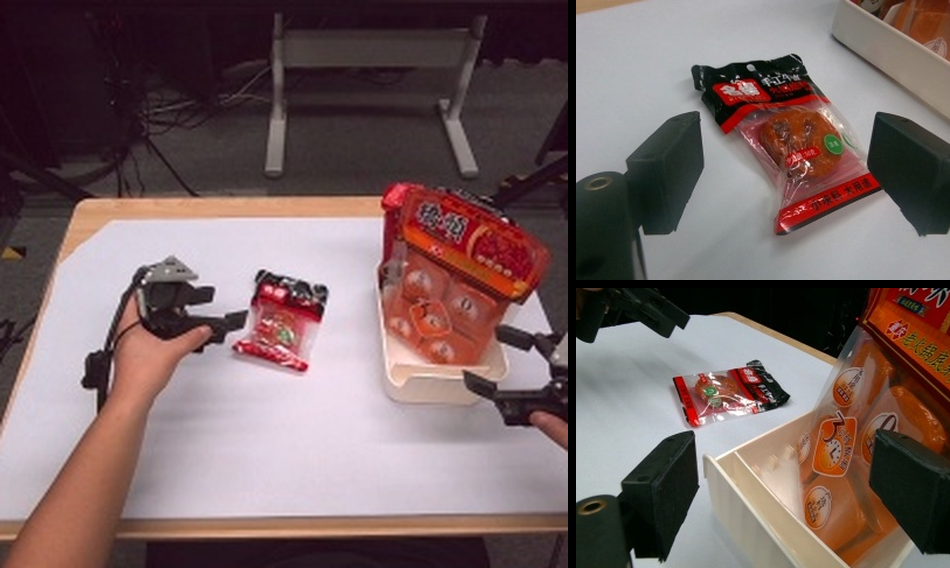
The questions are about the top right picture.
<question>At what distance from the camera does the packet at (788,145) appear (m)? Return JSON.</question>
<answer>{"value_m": 0.178}</answer>
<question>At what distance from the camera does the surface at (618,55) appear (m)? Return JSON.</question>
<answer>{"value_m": 0.231}</answer>
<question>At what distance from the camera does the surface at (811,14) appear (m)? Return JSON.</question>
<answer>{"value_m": 0.338}</answer>
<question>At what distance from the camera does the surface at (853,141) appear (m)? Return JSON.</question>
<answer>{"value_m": 0.211}</answer>
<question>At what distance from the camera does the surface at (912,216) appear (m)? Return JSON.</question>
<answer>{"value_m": 0.083}</answer>
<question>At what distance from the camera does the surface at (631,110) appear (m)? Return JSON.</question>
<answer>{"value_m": 0.199}</answer>
